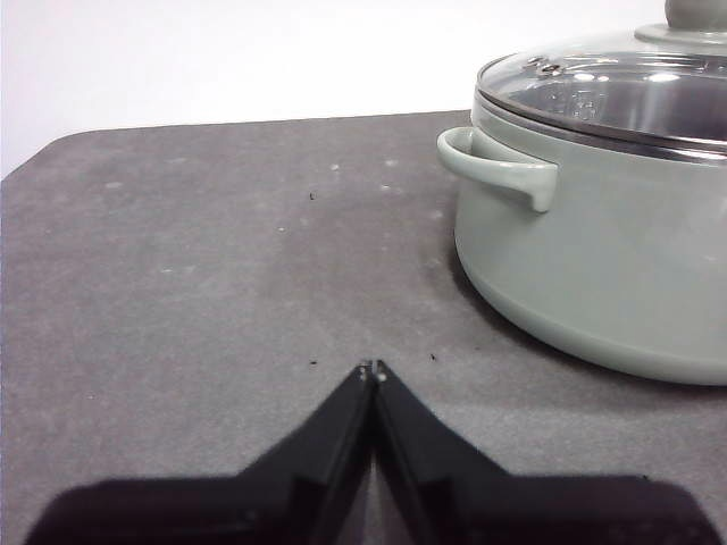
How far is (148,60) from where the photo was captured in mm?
693

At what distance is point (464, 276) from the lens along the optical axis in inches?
15.03

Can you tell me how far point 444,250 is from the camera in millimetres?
416

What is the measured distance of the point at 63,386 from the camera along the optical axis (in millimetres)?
294

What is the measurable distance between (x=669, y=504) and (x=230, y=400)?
0.257 meters

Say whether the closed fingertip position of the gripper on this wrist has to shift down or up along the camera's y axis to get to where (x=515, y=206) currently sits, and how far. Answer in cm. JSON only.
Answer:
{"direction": "up", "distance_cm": 6.2}

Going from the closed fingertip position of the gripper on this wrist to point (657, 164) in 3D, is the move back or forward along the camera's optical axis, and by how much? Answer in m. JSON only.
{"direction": "forward", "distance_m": 0.083}

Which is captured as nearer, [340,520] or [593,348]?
[340,520]

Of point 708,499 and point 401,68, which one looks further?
point 401,68

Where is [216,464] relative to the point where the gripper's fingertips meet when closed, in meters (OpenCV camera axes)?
(-0.074, 0.065, 0.114)

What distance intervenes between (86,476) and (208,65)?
1.985ft

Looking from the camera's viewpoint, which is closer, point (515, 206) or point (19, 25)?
point (515, 206)

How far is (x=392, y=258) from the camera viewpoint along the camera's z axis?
409mm

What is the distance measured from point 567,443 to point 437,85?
0.632m

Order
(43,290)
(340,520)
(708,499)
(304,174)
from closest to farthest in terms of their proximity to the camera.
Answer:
(340,520) < (708,499) < (43,290) < (304,174)

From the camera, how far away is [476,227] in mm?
309

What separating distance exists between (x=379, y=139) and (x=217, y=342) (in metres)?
0.419

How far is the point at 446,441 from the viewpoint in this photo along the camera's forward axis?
0.089 m

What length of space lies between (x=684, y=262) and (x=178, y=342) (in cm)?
28.0

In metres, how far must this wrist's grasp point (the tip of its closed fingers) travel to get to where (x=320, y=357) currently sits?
0.182

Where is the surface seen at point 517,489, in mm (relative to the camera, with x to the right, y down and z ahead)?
(16, 23, 55)

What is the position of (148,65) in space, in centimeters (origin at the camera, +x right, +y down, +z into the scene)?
(-30.0, -28.0, 69.6)

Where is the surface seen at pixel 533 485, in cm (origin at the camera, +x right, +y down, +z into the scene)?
(1.8, 2.3, 5.6)

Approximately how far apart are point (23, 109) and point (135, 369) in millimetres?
589

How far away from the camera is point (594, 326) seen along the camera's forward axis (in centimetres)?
26.3

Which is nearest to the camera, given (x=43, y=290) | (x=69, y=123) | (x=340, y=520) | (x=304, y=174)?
(x=340, y=520)

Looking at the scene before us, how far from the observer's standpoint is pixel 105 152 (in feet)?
2.117
